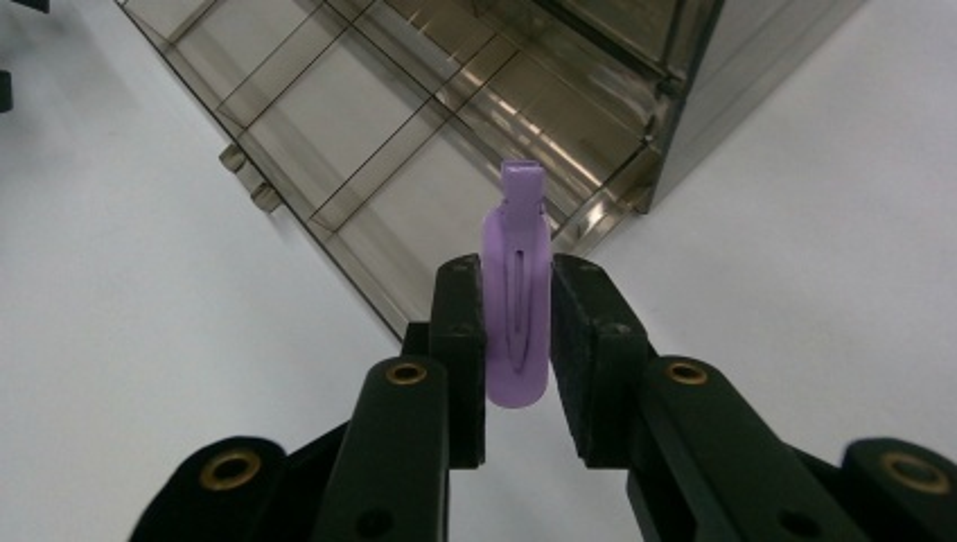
Question: Quick check: width of the purple hair clip near <515, 306>?
a: 12 mm
b: 27 mm
Answer: a

Question: Roughly how long would you say the purple hair clip near <515, 306> is?
a: 181 mm
b: 92 mm
c: 24 mm
d: 47 mm
Answer: d

